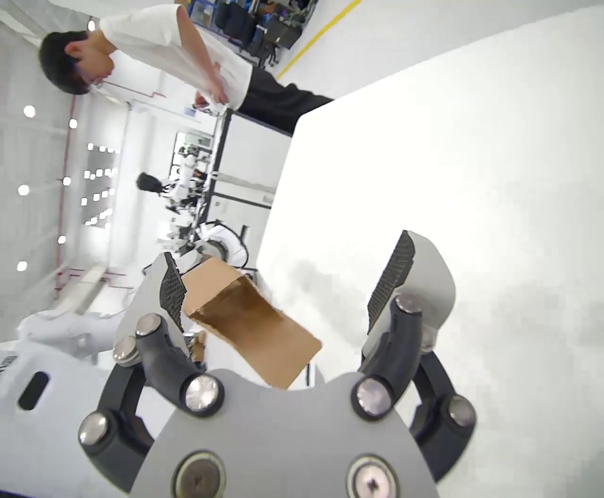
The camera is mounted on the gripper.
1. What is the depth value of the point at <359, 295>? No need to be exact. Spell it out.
forty-one centimetres
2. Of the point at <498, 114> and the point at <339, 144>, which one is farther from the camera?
the point at <339, 144>
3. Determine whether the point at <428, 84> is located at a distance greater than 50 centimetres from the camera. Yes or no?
no
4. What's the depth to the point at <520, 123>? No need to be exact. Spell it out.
twenty-two centimetres
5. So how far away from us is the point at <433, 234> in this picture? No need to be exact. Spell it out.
thirty centimetres
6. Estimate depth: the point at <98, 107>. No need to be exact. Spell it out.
five hundred thirty-one centimetres
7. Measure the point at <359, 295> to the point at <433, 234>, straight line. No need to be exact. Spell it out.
seventeen centimetres
